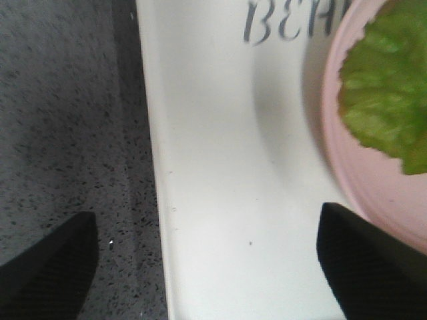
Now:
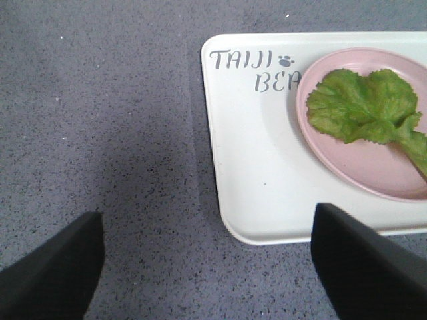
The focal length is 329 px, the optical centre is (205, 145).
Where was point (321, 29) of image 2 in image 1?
out of view
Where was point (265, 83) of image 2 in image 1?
[265, 22]
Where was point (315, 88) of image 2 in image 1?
[361, 35]
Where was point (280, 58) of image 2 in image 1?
out of view
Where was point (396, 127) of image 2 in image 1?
out of view
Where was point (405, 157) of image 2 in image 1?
out of view
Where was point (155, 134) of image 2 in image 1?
[50, 149]
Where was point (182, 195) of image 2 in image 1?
[106, 270]
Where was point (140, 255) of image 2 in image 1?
out of view
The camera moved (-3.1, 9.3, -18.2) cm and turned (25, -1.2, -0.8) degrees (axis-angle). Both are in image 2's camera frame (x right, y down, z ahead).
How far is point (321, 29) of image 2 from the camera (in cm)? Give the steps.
Same point in image 1: out of view, so can't triangulate
Depth ≈ 45.3 cm
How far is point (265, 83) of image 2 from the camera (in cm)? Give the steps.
Same point in image 1: (265, 22)
Lens distortion: small
With the camera's turn undone = (265, 22) rotated by (-25, 1.2, 0.8) degrees = (269, 172)
Disparity in y = 172 − 83 = 89 px
Pixels from centre = 172 − 145 = 27 px
Depth = (focal length × move down − pixels from centre × move ahead) ÷ disparity = (329 × 9.3 − 27 × (-18.2)) ÷ 89 = (3059.7 − (-491.4)) ÷ 89 = 3551.1 ÷ 89 = 39.9 cm
